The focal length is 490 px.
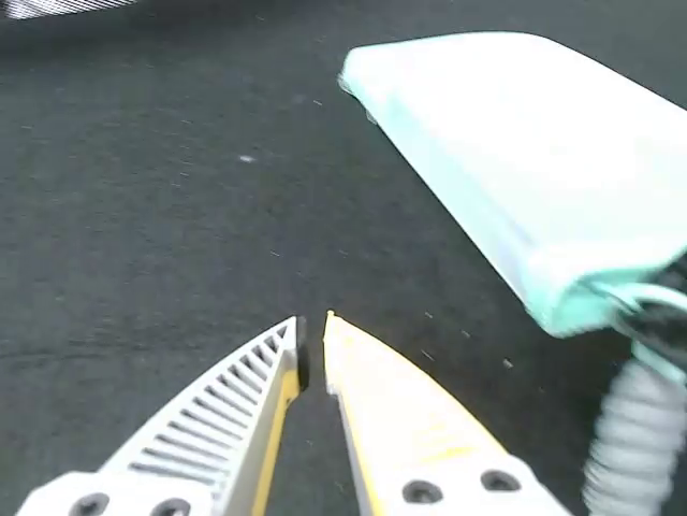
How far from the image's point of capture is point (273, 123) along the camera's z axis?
278 millimetres

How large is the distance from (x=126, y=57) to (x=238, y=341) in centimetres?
22.8

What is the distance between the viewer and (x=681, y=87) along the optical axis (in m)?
0.280

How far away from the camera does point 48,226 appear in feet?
0.788

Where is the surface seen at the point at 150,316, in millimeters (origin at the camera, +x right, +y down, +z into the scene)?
(-77, 28, 208)

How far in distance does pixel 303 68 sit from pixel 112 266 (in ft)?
0.553

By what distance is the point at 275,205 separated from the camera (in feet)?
0.790

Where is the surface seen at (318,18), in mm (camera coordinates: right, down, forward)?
(-9, -161, 339)

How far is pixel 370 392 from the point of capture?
0.097 m

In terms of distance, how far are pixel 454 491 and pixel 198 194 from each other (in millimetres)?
207

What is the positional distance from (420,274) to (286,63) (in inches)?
6.88

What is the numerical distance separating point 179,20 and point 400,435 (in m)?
0.346

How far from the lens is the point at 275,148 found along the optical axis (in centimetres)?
26.5

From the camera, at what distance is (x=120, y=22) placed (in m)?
0.349

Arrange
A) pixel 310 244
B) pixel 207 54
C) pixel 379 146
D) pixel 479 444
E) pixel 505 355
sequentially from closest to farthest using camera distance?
pixel 479 444 < pixel 505 355 < pixel 310 244 < pixel 379 146 < pixel 207 54

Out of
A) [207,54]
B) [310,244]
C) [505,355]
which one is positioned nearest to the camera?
[505,355]

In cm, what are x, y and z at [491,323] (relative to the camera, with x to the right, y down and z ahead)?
(6.5, 2.9, 19.9)

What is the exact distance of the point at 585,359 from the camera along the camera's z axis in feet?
0.620

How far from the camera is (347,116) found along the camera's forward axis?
0.278 m

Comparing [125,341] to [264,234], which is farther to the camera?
[264,234]

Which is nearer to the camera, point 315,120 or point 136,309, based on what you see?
point 136,309

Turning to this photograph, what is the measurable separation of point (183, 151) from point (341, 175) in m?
0.089
